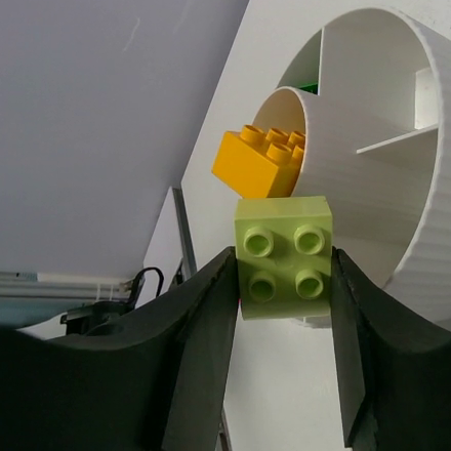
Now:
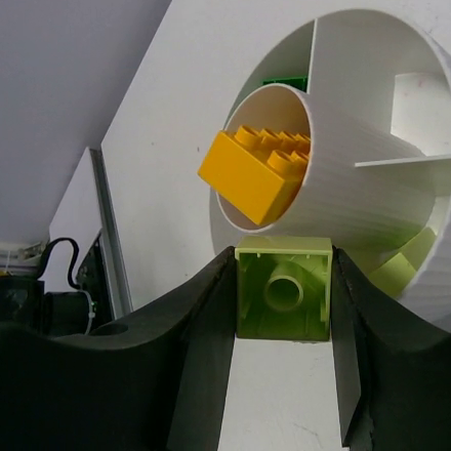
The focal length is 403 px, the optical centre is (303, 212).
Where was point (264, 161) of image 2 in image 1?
[264, 153]
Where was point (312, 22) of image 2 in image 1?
[320, 30]
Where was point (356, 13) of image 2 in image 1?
[353, 16]
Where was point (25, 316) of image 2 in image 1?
hidden
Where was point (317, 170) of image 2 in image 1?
[314, 157]
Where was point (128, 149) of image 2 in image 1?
[201, 183]
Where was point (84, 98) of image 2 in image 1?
[165, 143]
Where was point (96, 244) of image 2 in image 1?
[179, 273]
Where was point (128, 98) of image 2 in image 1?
[200, 139]
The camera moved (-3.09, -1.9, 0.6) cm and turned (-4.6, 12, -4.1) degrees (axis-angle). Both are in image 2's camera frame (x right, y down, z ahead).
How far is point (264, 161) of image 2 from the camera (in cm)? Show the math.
Match in image 1: (264, 153)
Lens distortion: small
Corrected for the turn = (264, 153) rotated by (4.6, -12, 4.1) degrees = (180, 110)
Disparity in x = 180 - 264 = -84 px
Pixels from centre = 180 - 303 = -123 px
Depth = (focal length * move right - pixels from centre * move ahead) / disparity = (403 * (-3.09) - (-123) * 0.6) / (-84) = (-1245.27 - (-73.8)) / (-84) = -1171.47 / (-84) = 13.9 cm
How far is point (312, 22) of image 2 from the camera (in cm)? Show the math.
Match in image 1: (320, 30)
Lens distortion: small
Corrected for the turn = (320, 30) rotated by (4.6, -12, 4.1) degrees = (249, -14)
Disparity in x = 249 - 312 = -63 px
Pixels from centre = 249 - 303 = -54 px
Depth = (focal length * move right - pixels from centre * move ahead) / disparity = (403 * (-3.09) - (-54) * 0.6) / (-63) = (-1245.27 - (-32.4)) / (-63) = -1212.87 / (-63) = 19.3 cm
